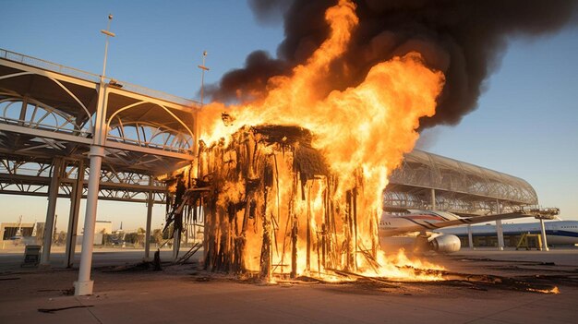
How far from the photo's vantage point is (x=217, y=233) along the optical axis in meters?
21.2

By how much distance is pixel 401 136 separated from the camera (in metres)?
20.2

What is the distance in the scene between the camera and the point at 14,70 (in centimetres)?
1529

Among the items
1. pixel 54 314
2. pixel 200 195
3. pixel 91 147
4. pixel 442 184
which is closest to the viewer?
pixel 54 314

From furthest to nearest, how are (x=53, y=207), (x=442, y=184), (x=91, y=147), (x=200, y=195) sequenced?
(x=442, y=184) > (x=53, y=207) > (x=200, y=195) > (x=91, y=147)

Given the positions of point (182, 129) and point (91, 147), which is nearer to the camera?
point (91, 147)

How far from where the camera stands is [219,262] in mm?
20531

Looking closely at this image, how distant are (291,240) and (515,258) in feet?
92.7

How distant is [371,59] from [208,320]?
1465 centimetres

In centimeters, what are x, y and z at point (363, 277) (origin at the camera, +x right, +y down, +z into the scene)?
(349, 543, 1606)

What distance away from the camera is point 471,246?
69750mm

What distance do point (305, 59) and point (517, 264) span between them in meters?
23.4

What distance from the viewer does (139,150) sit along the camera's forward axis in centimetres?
1622

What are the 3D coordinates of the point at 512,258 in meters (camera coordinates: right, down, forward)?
(22.52, 9.75, 34.38)

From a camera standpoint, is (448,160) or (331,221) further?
(448,160)

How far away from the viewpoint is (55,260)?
34219mm

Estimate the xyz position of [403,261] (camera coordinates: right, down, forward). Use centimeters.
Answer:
(892, 774, 2652)

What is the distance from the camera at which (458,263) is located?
28844 mm

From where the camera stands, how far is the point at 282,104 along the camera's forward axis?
19703mm

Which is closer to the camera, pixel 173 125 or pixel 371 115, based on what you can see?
pixel 371 115

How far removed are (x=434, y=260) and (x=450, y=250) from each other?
6.33 meters

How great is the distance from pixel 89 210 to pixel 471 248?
71.3 meters

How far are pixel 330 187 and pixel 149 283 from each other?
405 inches
